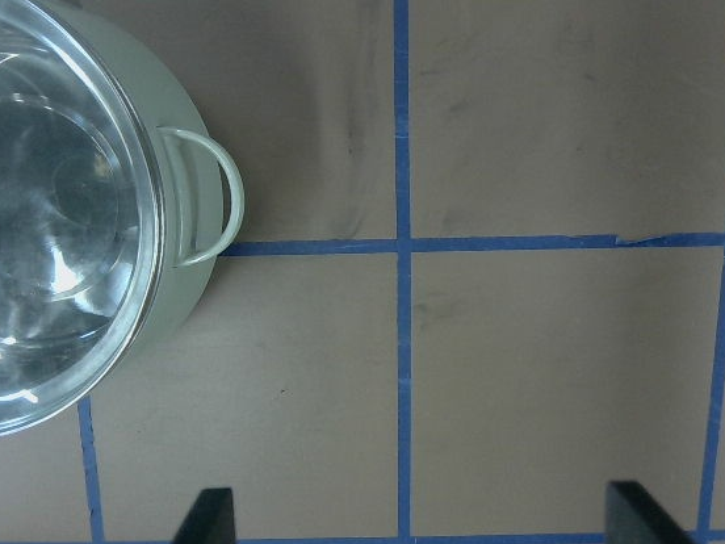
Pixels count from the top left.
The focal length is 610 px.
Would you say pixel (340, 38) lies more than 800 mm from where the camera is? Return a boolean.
false
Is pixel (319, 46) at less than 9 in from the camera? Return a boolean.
false
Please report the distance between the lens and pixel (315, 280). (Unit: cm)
44.4 cm
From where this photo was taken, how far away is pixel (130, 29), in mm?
416 mm
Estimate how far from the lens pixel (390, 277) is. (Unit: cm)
44.3 cm
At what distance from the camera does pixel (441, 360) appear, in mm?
454 mm
